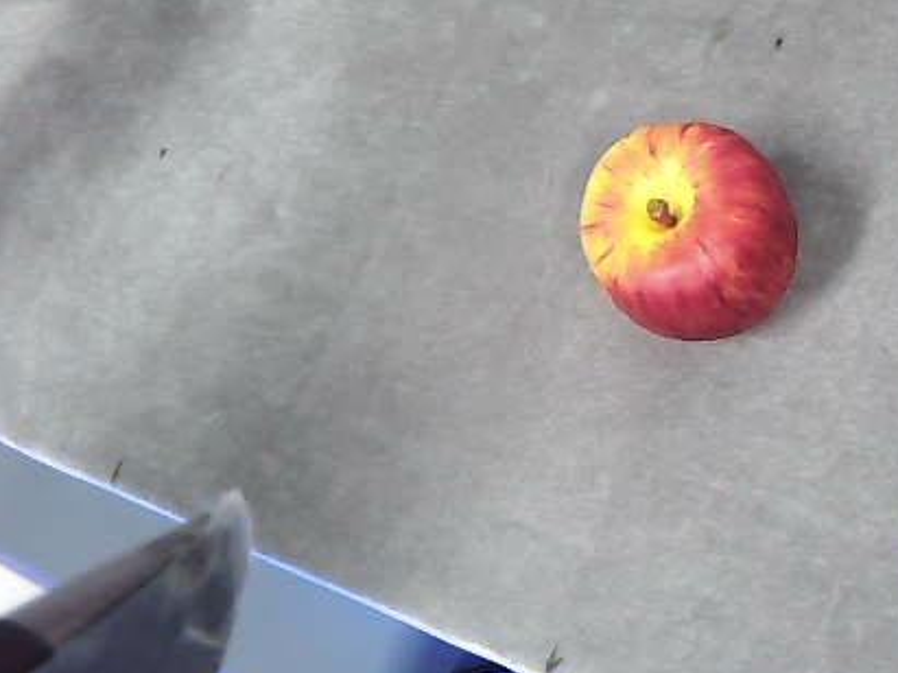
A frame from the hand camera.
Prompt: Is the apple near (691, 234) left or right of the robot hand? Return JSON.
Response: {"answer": "right"}

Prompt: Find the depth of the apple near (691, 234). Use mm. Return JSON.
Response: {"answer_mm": 303}

